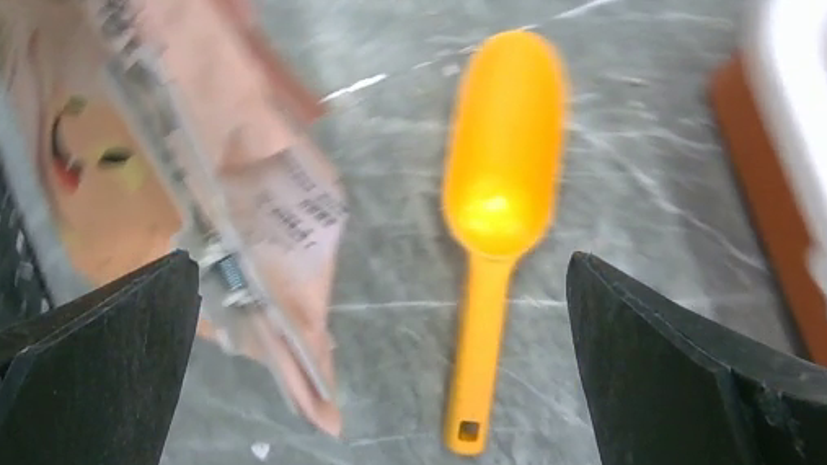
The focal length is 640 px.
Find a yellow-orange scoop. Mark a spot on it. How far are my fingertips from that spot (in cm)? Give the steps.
Where the fingertips would meet: pixel (380, 265), depth ≈ 14.9 cm
Yellow-orange scoop: pixel (513, 98), depth ≈ 34.5 cm
Forward = object depth − fingertip depth = 34.5 − 14.9 = 19.6 cm
Right of the fingertips ≈ 6.4 cm
Down from the fingertips ≈ -6.5 cm
Total distance = √(forward² + right² + down²) = √(19.6² + 6.4² + (-6.5)²) = 21.6 cm
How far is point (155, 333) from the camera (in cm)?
12.3
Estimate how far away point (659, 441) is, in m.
0.094
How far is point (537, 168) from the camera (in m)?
0.348
